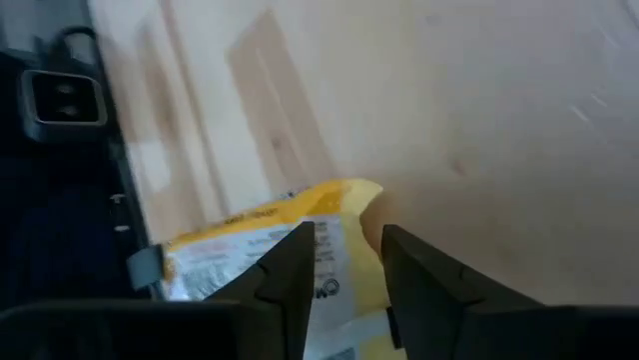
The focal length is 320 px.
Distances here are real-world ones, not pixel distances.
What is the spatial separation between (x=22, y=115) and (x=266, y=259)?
258mm

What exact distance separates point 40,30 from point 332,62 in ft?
0.976

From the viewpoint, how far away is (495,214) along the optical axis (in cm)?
9.7

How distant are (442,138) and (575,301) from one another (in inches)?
2.26

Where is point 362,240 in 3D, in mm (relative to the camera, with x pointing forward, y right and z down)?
(110, 15, 20)

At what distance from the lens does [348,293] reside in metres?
0.108

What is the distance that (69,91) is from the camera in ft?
0.800

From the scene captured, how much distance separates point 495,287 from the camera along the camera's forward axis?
64mm

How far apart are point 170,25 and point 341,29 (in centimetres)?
13.4

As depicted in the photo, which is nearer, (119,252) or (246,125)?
(246,125)

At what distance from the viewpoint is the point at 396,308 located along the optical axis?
0.292 feet

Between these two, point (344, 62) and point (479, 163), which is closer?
point (479, 163)

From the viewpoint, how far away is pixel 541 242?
9.0 cm

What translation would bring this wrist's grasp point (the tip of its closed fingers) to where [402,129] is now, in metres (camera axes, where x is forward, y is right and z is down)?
(0.004, 0.019, -0.037)

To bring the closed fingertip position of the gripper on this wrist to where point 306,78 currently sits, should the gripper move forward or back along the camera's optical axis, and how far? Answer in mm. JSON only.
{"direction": "forward", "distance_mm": 29}

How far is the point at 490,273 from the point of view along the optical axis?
99 mm

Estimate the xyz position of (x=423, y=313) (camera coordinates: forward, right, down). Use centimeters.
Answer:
(7.3, 2.4, 3.0)

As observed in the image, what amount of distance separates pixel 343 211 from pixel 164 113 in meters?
0.162

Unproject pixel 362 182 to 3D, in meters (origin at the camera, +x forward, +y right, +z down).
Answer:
(0.121, 0.016, 0.000)

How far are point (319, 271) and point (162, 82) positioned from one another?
0.177m

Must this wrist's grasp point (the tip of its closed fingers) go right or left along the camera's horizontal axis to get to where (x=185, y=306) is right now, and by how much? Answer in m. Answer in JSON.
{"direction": "left", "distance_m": 0.025}

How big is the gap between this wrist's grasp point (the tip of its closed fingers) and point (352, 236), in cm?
0.1

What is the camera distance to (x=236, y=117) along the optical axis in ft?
0.555

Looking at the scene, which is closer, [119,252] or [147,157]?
[147,157]

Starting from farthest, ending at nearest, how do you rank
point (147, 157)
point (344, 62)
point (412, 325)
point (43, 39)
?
point (43, 39) > point (147, 157) > point (344, 62) > point (412, 325)

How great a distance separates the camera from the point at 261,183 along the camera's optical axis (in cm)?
16.1

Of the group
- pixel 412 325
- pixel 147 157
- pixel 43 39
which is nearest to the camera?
pixel 412 325
